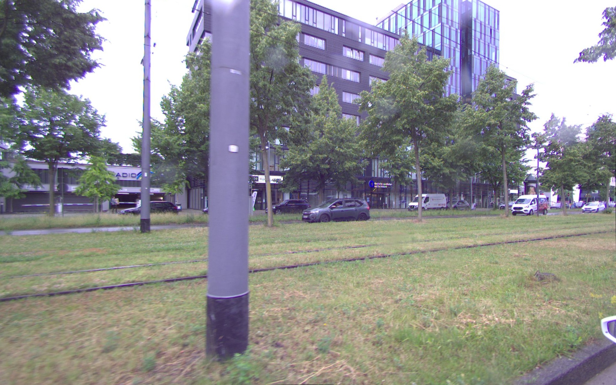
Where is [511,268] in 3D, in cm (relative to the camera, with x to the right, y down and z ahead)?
(401, 141, 628)

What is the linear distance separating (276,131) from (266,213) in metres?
3.59

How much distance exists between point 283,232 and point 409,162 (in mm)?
23189

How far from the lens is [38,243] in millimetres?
9751

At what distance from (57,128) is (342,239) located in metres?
20.3

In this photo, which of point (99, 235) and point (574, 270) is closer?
point (574, 270)

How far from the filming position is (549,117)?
30.2 m

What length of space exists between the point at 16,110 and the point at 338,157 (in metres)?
21.5

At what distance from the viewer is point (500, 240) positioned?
408 inches

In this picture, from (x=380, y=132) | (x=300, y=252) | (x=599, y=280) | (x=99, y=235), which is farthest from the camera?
(x=380, y=132)

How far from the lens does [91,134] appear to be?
22394 mm

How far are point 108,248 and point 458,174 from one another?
36464 millimetres

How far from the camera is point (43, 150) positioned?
19.6m

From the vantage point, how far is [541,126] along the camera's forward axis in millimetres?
30893

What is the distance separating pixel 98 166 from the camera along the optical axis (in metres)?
32.9

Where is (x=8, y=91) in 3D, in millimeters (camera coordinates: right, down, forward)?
(-12127, -3968, 12670)

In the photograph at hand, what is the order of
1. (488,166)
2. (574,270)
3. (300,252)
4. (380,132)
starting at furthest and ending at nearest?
1. (488,166)
2. (380,132)
3. (300,252)
4. (574,270)

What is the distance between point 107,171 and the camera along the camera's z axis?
37.2m

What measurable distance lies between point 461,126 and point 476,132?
341 cm

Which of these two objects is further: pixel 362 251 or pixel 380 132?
pixel 380 132

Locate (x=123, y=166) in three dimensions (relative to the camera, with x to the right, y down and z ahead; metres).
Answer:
(-26.01, -3.87, 44.02)

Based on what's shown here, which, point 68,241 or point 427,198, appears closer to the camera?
point 68,241

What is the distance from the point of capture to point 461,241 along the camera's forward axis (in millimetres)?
10144
